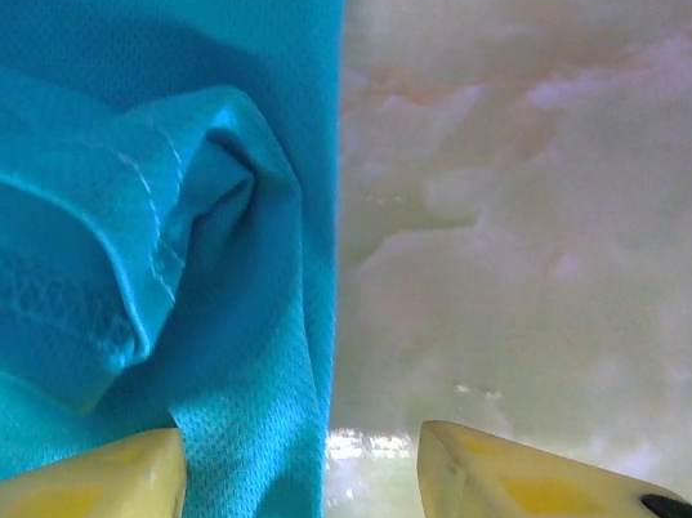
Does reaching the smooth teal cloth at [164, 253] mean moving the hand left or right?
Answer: left
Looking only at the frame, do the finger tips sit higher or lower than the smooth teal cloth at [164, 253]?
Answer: Lower
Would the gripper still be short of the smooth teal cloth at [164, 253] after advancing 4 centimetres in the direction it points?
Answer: No
